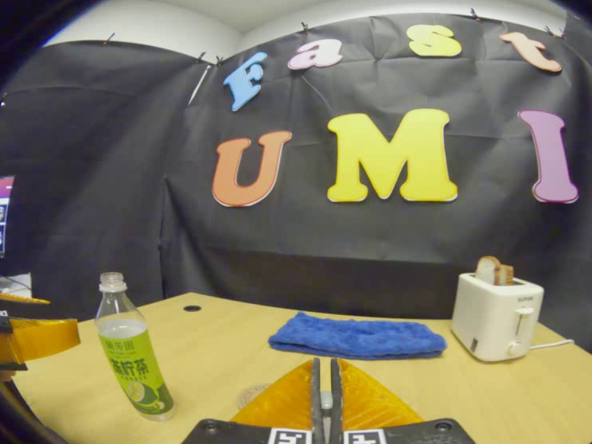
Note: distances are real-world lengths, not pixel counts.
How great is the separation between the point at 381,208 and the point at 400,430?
63.4 centimetres

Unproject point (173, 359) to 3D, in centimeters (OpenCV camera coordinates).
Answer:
(-24.6, 28.4, 38.2)

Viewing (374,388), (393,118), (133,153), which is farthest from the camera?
(133,153)

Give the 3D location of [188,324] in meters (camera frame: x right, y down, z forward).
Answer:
(-0.285, 0.284, 0.565)

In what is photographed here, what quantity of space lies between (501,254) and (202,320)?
0.80m

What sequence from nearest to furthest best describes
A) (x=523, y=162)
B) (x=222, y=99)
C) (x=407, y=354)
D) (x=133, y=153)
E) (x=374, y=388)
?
(x=374, y=388) → (x=407, y=354) → (x=523, y=162) → (x=133, y=153) → (x=222, y=99)

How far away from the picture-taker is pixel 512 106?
1.523ft

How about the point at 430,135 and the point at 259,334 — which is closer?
the point at 259,334

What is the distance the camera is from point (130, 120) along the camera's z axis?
3.078 ft

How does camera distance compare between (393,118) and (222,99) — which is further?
(222,99)

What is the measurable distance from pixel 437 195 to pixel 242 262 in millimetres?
638

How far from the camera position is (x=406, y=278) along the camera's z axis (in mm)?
587

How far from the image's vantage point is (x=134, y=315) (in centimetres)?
19.8

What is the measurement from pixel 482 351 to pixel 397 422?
1.366ft

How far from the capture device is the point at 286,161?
2.709 feet

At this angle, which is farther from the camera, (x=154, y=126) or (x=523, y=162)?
(x=154, y=126)

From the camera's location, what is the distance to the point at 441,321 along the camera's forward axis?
53.4cm

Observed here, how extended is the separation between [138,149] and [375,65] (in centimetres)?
104.6

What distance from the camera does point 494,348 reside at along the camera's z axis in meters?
0.29

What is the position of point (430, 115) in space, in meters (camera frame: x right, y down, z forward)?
(0.371, -0.362, 0.605)

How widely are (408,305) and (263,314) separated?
398 millimetres

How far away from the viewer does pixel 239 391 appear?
294mm

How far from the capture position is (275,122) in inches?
35.04
